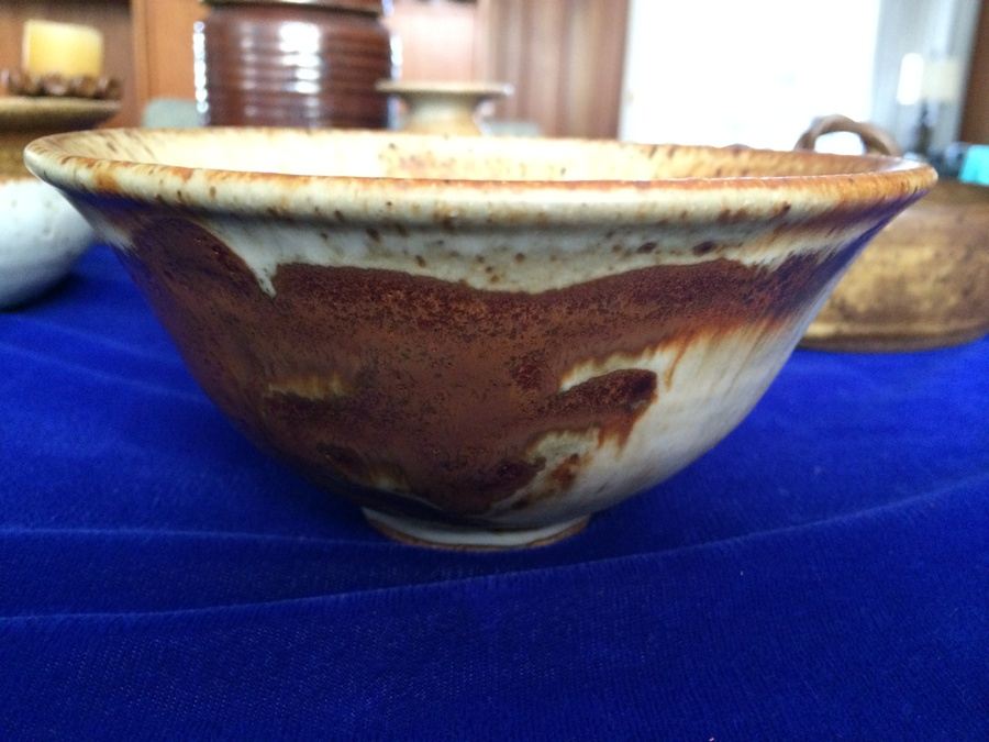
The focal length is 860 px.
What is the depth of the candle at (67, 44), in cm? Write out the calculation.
Edge pixels: (21, 48), (104, 48)
True size ≈ 6.8 cm
Size in pixels = 104 - 21 = 83 px
Depth = focal length * true size / size in pixels = 860 * 6.8 / 83 = 70.5 cm
